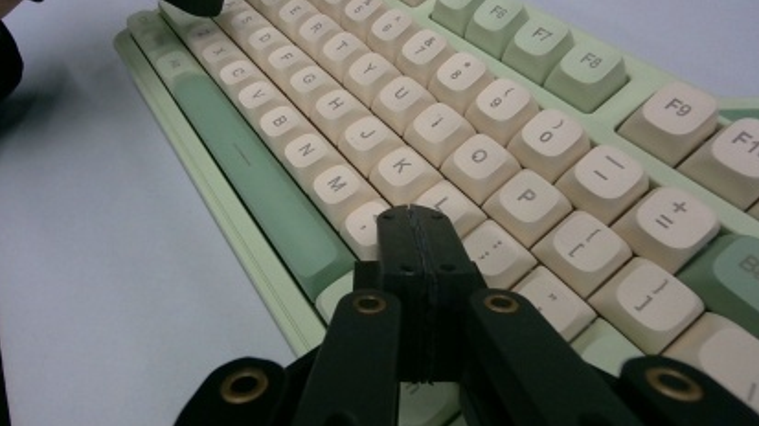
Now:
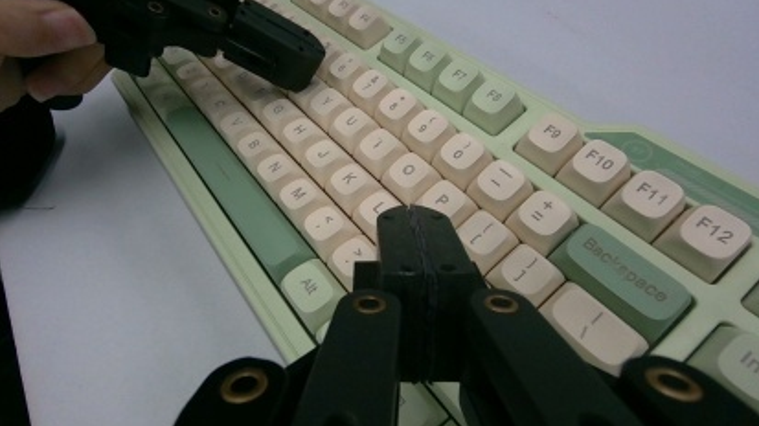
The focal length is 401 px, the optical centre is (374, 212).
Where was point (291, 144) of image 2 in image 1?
[325, 121]
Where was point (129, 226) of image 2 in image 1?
[133, 217]
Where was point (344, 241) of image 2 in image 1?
hidden
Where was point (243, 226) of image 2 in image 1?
[268, 224]
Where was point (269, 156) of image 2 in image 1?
[298, 137]
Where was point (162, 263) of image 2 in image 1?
[170, 262]
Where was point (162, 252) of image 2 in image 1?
[170, 249]
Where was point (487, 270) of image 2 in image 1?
[590, 291]
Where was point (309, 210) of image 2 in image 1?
[352, 206]
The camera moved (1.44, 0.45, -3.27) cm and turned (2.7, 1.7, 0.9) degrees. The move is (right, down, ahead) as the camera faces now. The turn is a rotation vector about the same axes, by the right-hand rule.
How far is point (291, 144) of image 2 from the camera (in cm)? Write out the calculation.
Match in image 1: (325, 121)
Lens distortion: small
Corrected for the turn = (325, 121) rotated by (-2.7, -1.7, -0.9) degrees = (312, 141)
Parallax in x = 312 - 291 = 21 px
Pixels from centre = 312 - 374 = -62 px
Depth = (focal length * move right - pixels from centre * move ahead) / parallax = (401 * 1.44 - (-62) * (-3.27)) / 21 = (577.44 - 202.74) / 21 = 374.7 / 21 = 17.8 cm
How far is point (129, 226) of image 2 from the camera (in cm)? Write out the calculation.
Match in image 1: (133, 217)
Lens distortion: small
Corrected for the turn = (133, 217) rotated by (-2.7, -1.7, -0.9) degrees = (116, 240)
Parallax in y = 240 - 226 = 14 px
Pixels from centre = 240 - 212 = 28 px
Depth = (focal length * move down - pixels from centre * move ahead) / parallax = (401 * 0.45 - 28 * (-3.27)) / 14 = (180.45 - (-91.56)) / 14 = 272.01 / 14 = 19.4 cm
